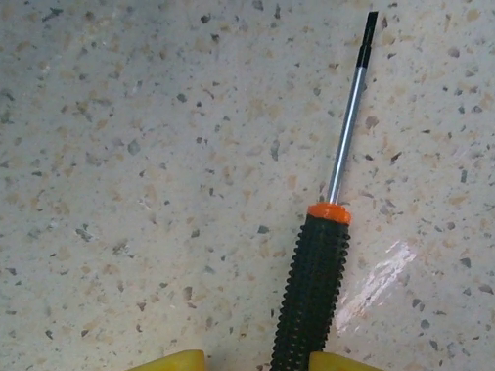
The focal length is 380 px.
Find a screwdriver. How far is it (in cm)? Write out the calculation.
Pixel: (315, 276)
Endpoints: (299, 236), (346, 247)
Apparent size = sqrt((346 - 299)**2 + (247 - 236)**2) = 48 px
Actual size ~ 1.2 cm
Depth = focal length * actual size / apparent size = 380 * 1.2 / 48 = 9.5 cm
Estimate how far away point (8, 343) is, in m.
0.098
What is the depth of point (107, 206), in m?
0.098
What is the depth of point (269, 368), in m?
0.104
